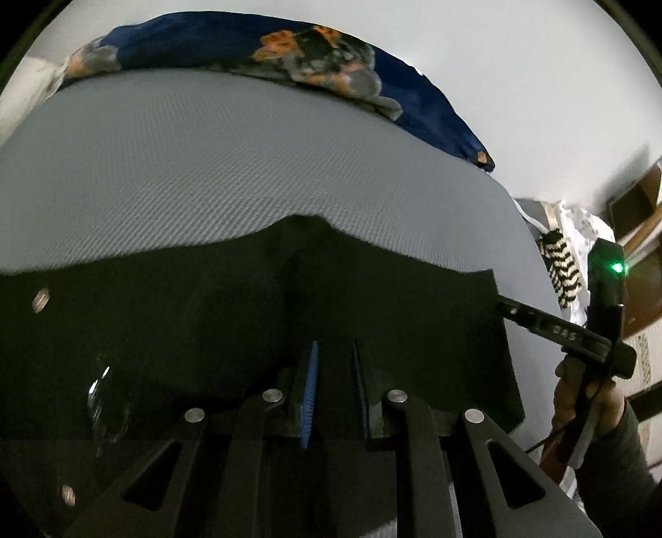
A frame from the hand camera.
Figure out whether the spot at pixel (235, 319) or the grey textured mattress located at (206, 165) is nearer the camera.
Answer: spot at pixel (235, 319)
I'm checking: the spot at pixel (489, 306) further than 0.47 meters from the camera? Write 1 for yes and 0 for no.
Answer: 0
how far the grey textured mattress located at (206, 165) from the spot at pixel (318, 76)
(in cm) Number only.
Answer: 27.8
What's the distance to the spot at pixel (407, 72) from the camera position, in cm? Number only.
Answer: 34.9
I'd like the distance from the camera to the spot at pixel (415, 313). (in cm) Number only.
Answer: 21.3
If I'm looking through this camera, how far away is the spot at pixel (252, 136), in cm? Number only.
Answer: 24.5
